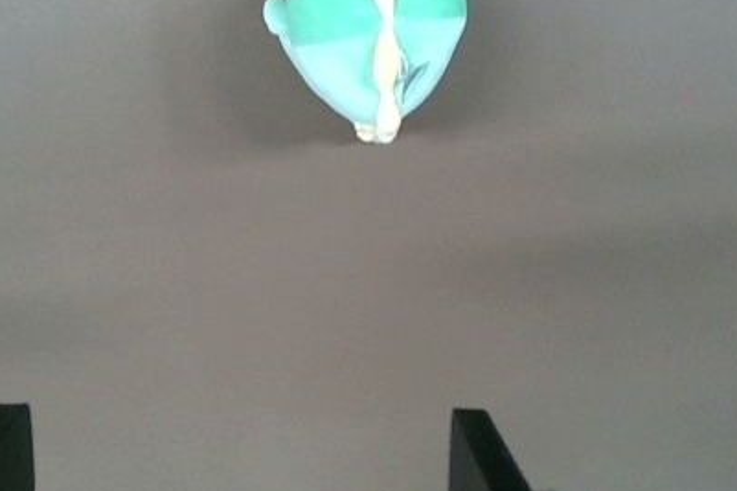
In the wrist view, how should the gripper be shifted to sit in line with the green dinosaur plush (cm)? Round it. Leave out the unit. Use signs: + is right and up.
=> 5, 12
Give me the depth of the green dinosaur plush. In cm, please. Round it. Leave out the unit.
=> 37
